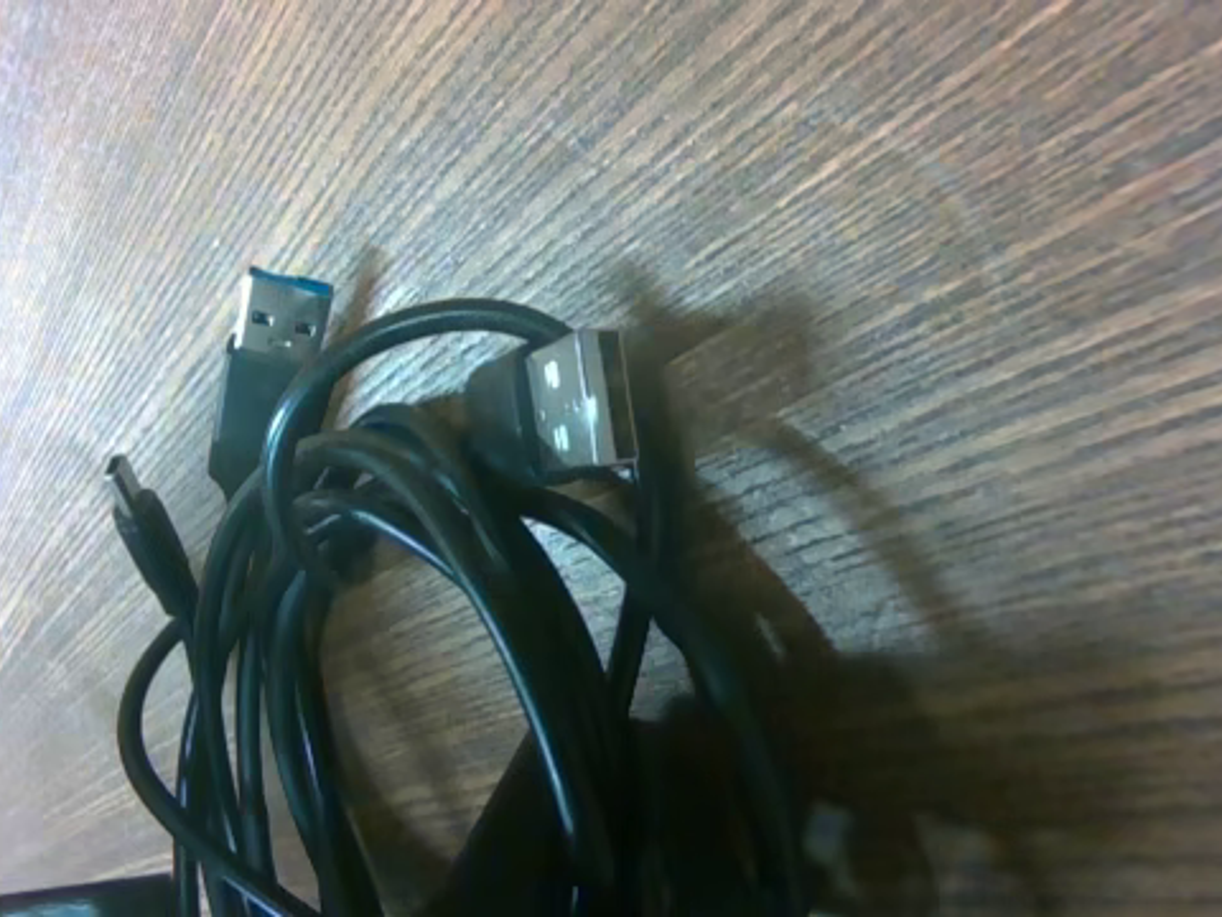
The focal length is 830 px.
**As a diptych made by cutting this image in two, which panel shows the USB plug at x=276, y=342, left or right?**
Left.

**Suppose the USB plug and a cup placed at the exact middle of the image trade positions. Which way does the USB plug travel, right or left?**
Right.

